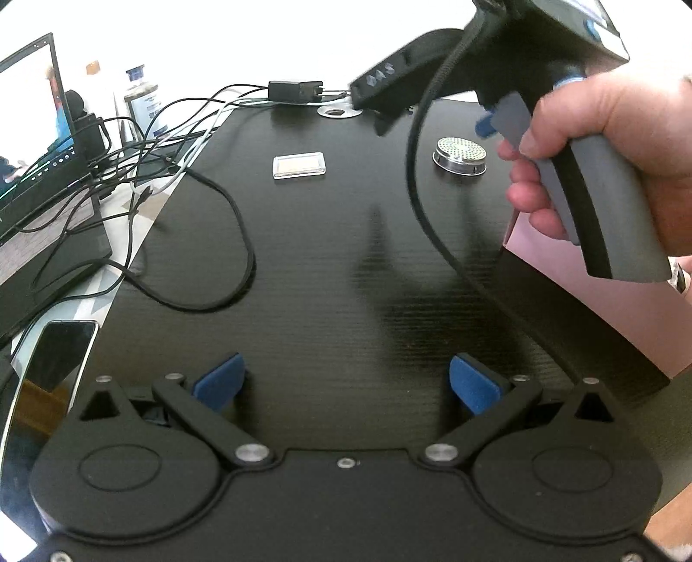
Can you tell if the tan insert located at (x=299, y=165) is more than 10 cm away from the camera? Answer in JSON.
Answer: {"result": true}
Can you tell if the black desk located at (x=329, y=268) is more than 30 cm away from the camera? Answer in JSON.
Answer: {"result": false}
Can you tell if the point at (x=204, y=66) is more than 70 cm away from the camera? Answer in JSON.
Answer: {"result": false}
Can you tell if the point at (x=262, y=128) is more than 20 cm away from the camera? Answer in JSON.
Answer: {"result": true}
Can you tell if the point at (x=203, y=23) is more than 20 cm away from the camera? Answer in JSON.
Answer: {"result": true}
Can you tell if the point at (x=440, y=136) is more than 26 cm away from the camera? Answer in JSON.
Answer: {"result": true}
